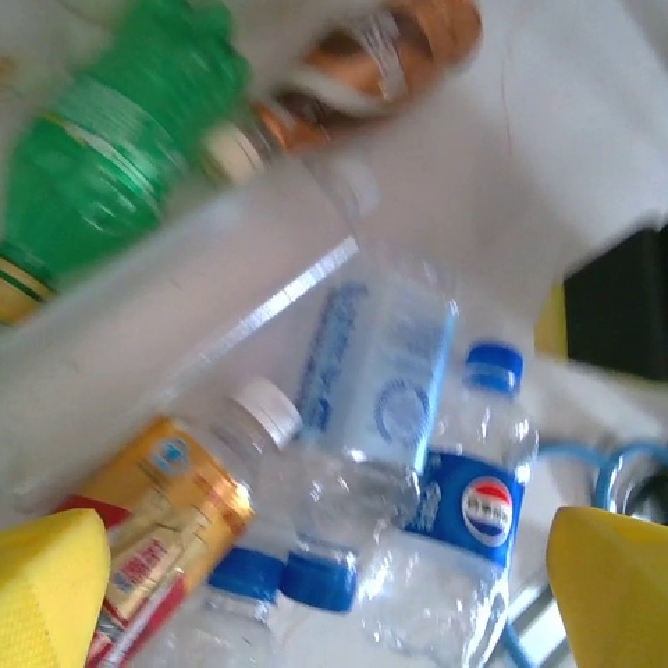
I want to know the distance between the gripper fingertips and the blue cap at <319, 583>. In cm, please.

About 14.4 cm straight-line.

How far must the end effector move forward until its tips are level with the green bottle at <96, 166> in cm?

13.9 cm more.

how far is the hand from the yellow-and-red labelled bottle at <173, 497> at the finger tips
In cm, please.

My estimate: 11.5 cm.

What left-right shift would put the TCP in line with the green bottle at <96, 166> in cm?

8.5 cm to the left, roughly.

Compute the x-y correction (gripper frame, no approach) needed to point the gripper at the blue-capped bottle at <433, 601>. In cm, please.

The alignment correction needed for the blue-capped bottle at <433, 601> in the tool frame is 4.7 cm to the right and 13.2 cm down.

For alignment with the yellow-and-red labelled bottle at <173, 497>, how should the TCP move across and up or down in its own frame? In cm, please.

To line the gripper up with the yellow-and-red labelled bottle at <173, 497> in its own frame, it should move 5.3 cm to the left and 6.4 cm down.

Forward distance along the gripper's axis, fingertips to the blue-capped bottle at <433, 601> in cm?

9.1 cm from the fingertips.

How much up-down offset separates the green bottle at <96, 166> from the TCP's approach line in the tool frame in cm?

4.0 cm up.

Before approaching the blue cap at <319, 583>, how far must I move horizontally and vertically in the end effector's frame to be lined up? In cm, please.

To line the gripper up with the blue cap at <319, 583> in its own frame, it should move 0.2 cm to the left and 11.6 cm down.

